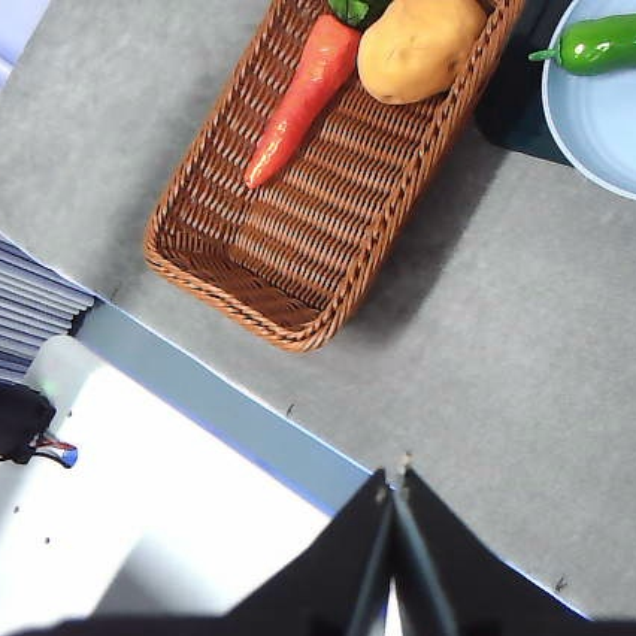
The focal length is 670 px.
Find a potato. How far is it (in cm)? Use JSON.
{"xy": [414, 51], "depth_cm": 42.5}
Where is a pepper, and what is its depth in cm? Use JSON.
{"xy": [599, 45], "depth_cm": 40.4}
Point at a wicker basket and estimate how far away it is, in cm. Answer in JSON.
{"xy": [284, 254], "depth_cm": 50.6}
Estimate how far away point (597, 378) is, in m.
0.394
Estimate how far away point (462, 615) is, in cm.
7.9
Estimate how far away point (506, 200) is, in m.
0.448
